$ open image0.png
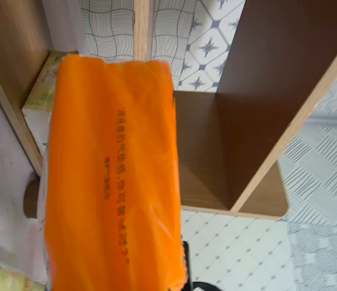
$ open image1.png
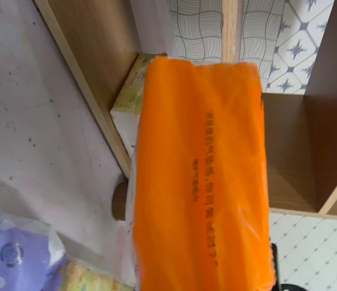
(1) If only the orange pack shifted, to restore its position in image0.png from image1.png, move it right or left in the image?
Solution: left
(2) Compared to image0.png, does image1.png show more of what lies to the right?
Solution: no
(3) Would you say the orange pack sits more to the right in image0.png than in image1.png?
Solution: no
